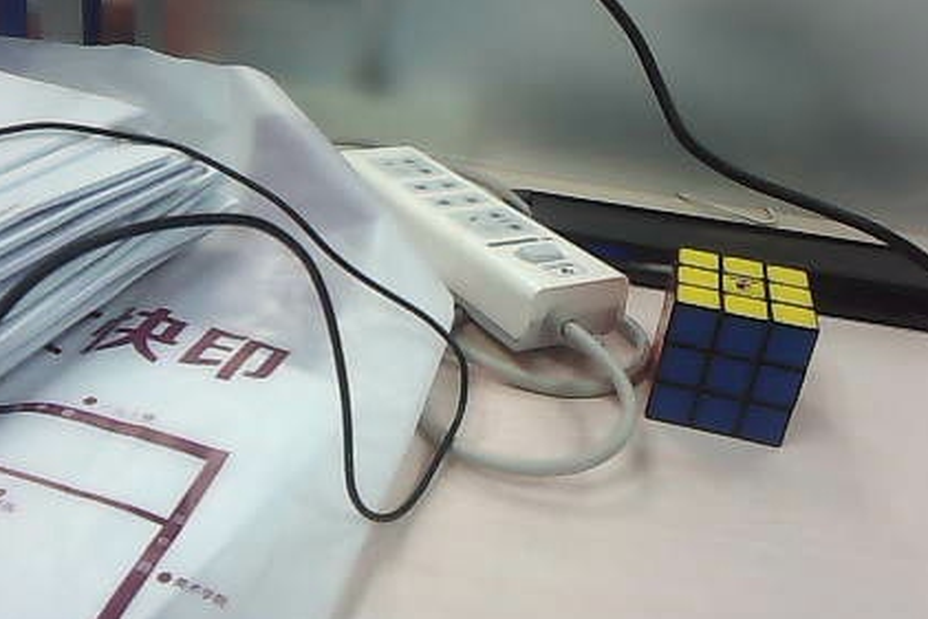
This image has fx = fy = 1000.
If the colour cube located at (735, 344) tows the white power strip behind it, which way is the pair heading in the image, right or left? Right
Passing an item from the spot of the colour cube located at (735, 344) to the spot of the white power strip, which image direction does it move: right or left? Left
